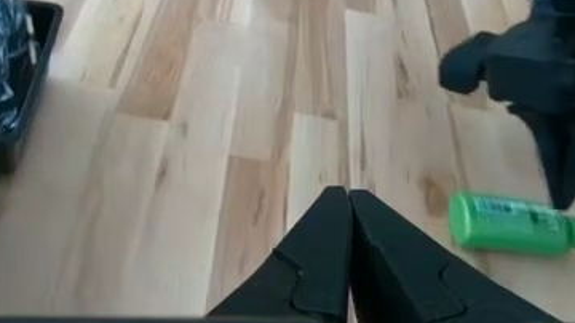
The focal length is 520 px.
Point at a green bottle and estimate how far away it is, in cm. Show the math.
Location: (495, 223)
Edge pixels: (516, 251), (522, 200)
Span in the image = sqrt((522 - 516)**2 + (251 - 200)**2) = 51 px
True span ~ 3.6 cm
Distance from the camera = focal length * true span / span in the image = 520 * 3.6 / 51 = 36.7 cm
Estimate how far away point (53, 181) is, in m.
0.323
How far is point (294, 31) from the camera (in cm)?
47.0
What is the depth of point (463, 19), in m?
0.547
